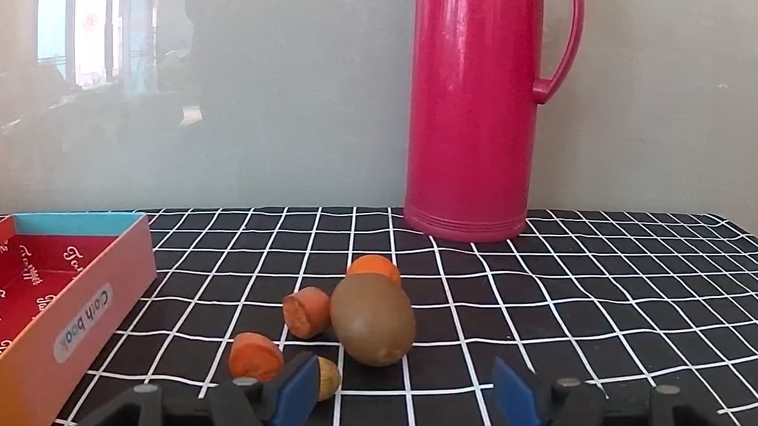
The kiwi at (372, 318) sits 24.8 centimeters from the camera.
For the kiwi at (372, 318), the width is 4.7 centimeters.
